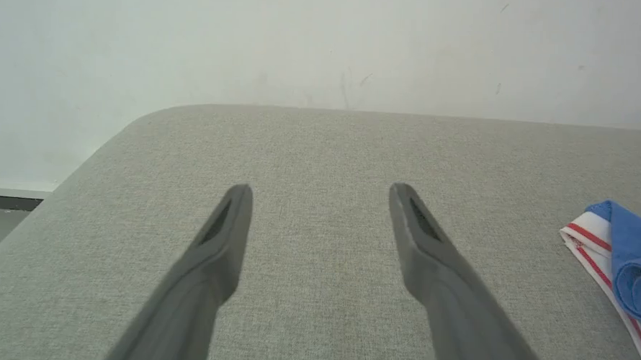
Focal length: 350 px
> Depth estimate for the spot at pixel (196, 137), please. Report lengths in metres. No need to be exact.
0.42 m
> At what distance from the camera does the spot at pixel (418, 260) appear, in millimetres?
77 mm
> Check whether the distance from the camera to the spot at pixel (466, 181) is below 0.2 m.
nope
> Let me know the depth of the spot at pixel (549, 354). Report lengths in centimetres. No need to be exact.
20 cm
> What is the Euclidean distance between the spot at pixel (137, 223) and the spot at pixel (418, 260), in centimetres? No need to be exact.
28 cm
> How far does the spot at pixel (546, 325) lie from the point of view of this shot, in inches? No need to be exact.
8 in
